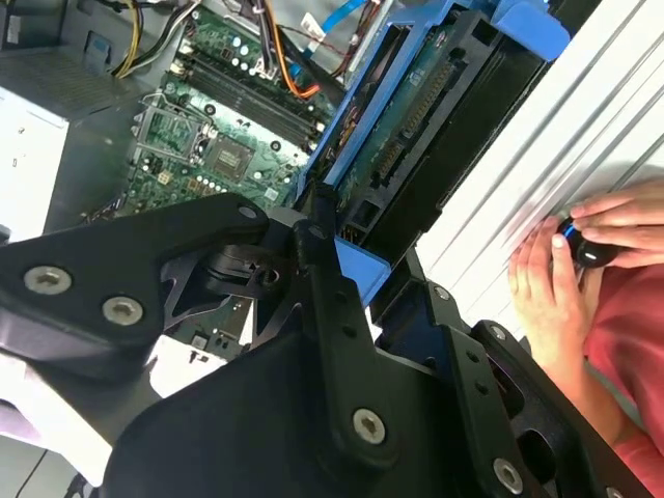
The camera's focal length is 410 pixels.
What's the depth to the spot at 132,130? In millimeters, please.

~407 mm

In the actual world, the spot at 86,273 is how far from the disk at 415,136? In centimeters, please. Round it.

~9 cm

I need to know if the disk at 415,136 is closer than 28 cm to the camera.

yes

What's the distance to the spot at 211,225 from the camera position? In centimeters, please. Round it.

~10 cm

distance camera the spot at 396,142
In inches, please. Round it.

~5 in

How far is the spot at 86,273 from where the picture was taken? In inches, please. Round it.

~3 in

